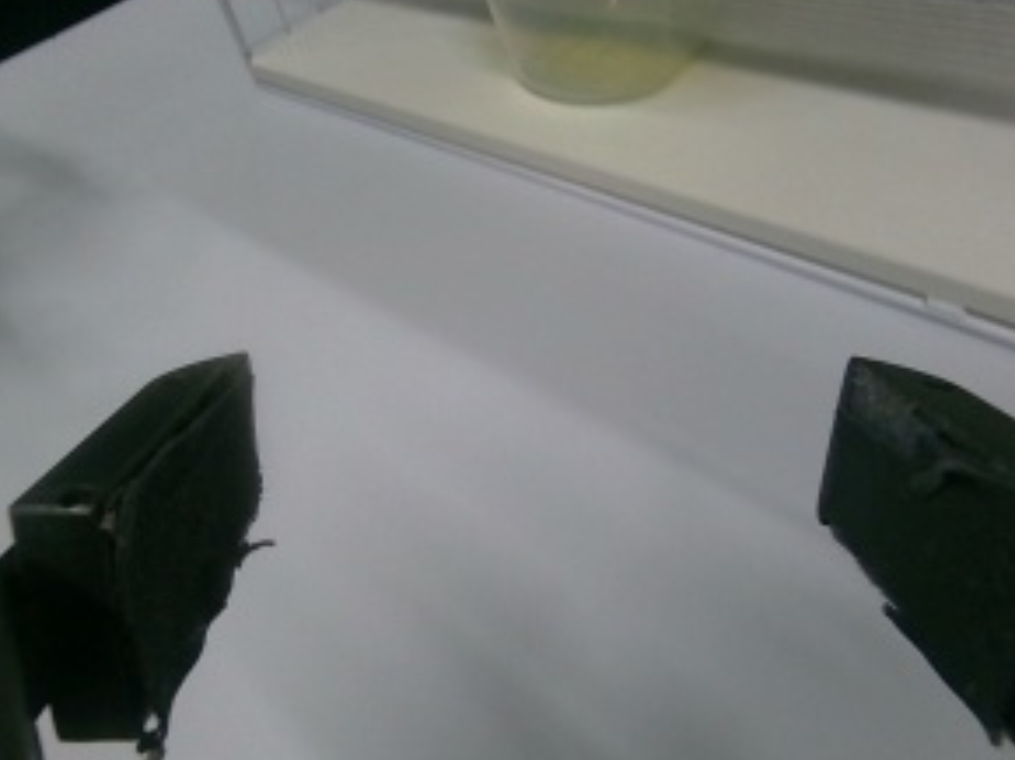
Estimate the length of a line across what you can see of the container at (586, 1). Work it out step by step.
Actual size ≈ 6.8 cm
Edge pixels: (498, 26), (684, 26)
Apparent size = 684 − 498 = 186 px
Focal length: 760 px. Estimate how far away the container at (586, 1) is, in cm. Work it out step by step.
Depth = focal length × actual size / apparent size = 760 × 6.8 / 186 = 27.8 cm
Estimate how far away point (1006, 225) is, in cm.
21.3
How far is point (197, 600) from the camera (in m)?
0.075
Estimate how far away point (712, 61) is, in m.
0.302
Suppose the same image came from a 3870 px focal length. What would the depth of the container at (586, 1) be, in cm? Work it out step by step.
Depth = focal length × actual size / apparent size = 3870 × 6.8 / 186 = 141.5 cm
